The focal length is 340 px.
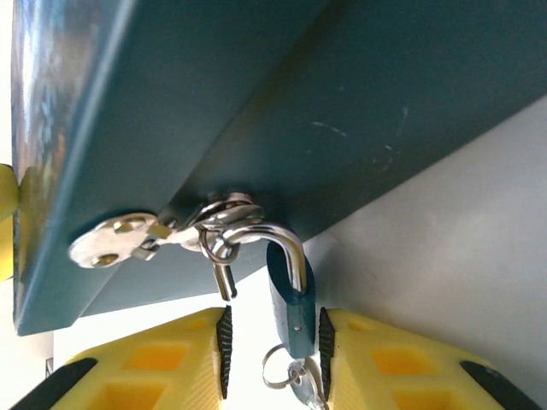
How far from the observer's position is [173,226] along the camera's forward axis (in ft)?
0.215

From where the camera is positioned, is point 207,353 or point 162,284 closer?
point 207,353

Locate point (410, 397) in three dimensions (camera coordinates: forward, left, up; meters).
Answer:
(0.059, -0.025, -0.034)

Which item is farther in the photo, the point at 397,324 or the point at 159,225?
the point at 397,324

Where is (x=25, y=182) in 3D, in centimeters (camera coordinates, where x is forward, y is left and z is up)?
(9.1, 6.7, 0.6)

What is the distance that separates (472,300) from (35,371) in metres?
0.745

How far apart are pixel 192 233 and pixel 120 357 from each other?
0.028 metres

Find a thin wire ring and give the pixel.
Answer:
(274, 369)

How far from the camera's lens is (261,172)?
6.2cm

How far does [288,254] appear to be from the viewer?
0.260ft

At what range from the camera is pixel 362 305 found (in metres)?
0.094

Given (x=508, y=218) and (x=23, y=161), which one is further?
(x=23, y=161)

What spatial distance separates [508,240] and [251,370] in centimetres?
10.4

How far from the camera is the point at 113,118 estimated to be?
37 millimetres

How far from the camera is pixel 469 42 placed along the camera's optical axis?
4.5cm

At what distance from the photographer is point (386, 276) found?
88mm

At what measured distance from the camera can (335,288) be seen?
10.1cm

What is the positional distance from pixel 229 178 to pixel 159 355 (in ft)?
0.141
